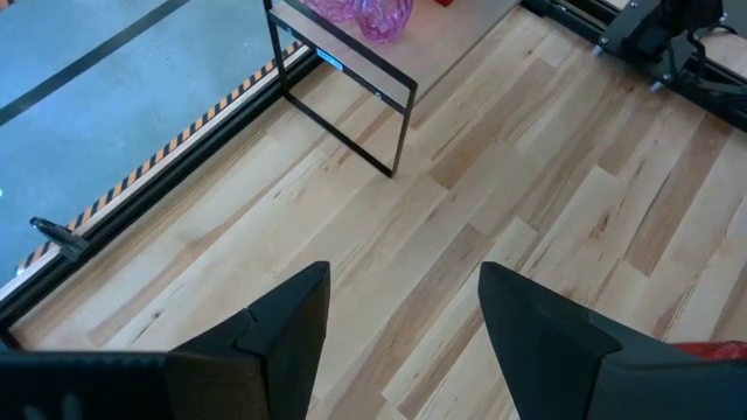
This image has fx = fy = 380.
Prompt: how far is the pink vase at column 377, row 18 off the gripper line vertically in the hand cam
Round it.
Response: 11 cm up.

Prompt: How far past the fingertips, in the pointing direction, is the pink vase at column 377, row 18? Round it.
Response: 32 cm.

